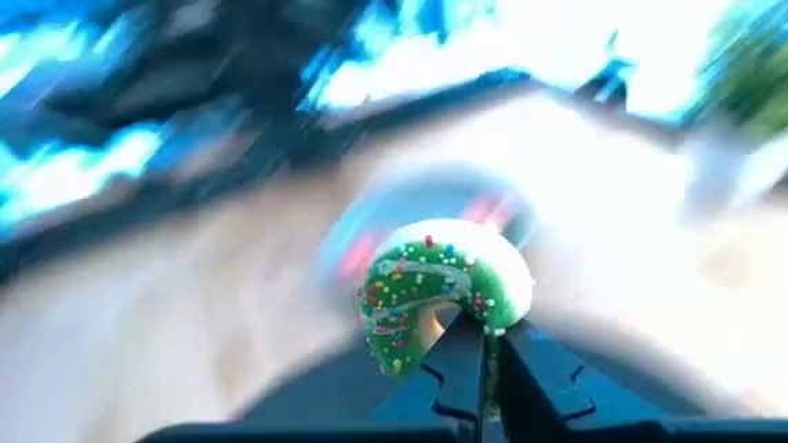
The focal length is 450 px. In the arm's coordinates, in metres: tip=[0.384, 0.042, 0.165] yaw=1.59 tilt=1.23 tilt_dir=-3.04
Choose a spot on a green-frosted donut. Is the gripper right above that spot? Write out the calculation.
Green-frosted donut: at (435, 289)
Where the gripper would land: (493, 326)
Gap right in the image ≈ -0.010 m
Gap up in the image ≈ -0.002 m
Image right, in the arm's axes = (cos(yaw), sin(yaw)) = (cos(1.59), sin(1.59)) = (-0.019, 1.000)
Image up, in the arm's axes = (-sin(yaw), cos(yaw)) = (-1.000, -0.019)
Move = gap right × image right + gap up × image up = -0.010 × (-0.019, 1.000) + (-0.002) × (-1.000, -0.019) = (0.002, -0.010) m
Goal = tip + move = (0.384, 0.042) + (0.002, -0.010) = (0.386, 0.032) m
Distance to move = √(0.002² + (-0.010)²) = 0.010 m
Lined up (within 0.02 m)? 0.010 < 0.02, so yes
